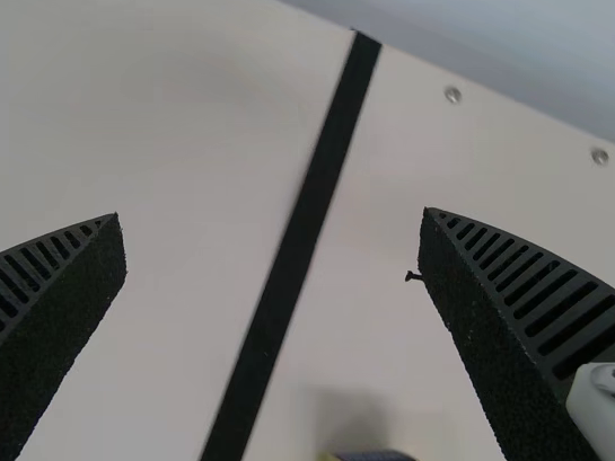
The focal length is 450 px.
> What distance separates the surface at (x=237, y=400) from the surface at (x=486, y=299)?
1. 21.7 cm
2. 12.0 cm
1.
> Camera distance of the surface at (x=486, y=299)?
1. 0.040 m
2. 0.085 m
2.
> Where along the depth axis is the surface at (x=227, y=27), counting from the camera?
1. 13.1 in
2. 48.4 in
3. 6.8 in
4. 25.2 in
1.
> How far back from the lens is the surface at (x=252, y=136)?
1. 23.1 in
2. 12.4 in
2.
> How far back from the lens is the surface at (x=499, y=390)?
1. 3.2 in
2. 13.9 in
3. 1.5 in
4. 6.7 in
1.
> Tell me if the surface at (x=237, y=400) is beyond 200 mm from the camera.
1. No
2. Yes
2.
